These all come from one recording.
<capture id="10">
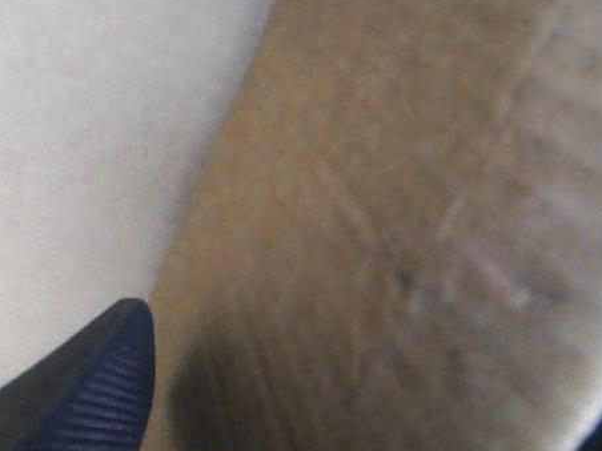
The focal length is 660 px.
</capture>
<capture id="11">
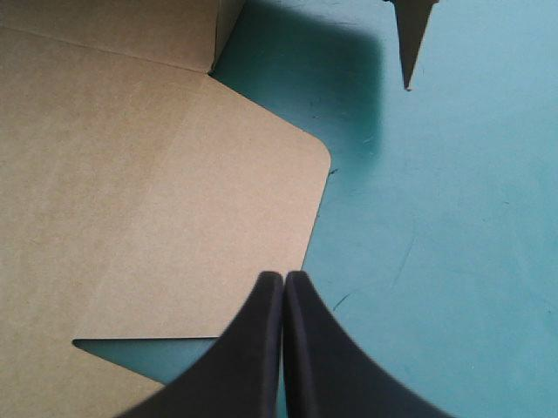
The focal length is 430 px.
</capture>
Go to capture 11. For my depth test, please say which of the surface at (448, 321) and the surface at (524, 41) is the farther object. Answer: The surface at (524, 41)
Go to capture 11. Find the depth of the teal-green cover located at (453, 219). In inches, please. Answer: About 9.7 in
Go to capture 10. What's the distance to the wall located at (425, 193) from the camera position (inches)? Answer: About 3.2 in
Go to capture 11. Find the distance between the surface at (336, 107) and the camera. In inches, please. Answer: About 10.7 in
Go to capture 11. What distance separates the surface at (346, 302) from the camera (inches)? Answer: About 8.8 in
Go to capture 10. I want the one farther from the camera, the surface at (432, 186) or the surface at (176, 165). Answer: The surface at (176, 165)
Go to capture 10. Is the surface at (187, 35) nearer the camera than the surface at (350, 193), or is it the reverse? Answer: The surface at (350, 193)
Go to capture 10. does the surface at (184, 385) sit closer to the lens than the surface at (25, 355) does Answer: Yes
